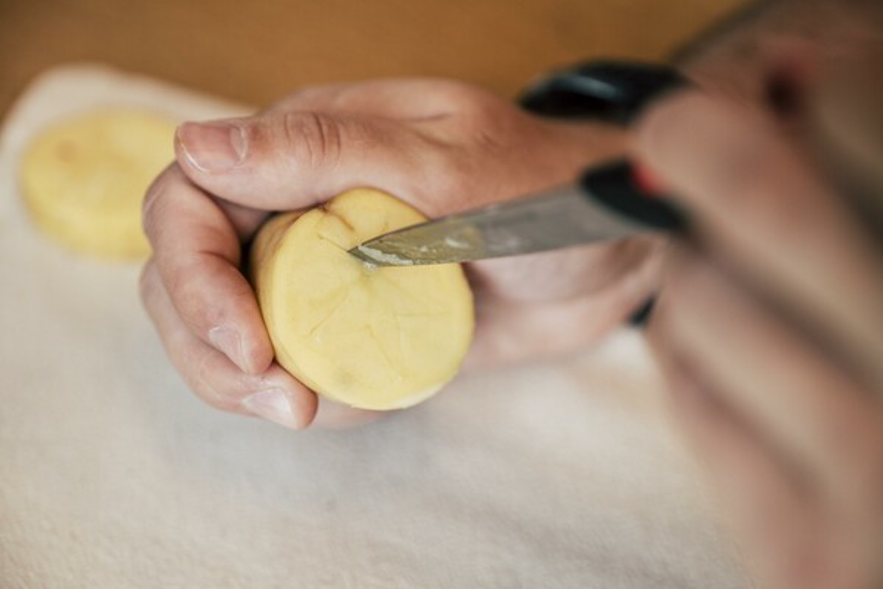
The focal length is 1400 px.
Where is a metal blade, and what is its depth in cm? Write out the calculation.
Pixel: (501, 230)
Edges: (350, 251), (645, 227)
Apparent size = sqrt((645 - 350)^2 + (251 - 227)^2) = 296 px
True size: about 6.2 cm
Depth = focal length * true size / apparent size = 1400 * 6.2 / 296 = 29.3 cm
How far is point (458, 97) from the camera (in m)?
0.392
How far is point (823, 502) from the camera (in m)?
0.258
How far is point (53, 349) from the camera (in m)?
0.400
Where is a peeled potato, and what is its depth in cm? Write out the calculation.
Pixel: (358, 307)
Edges: (267, 224), (443, 383)
Apparent size = sqrt((443 - 267)^2 + (383 - 224)^2) = 237 px
True size: about 5.8 cm
Depth = focal length * true size / apparent size = 1400 * 5.8 / 237 = 34.3 cm
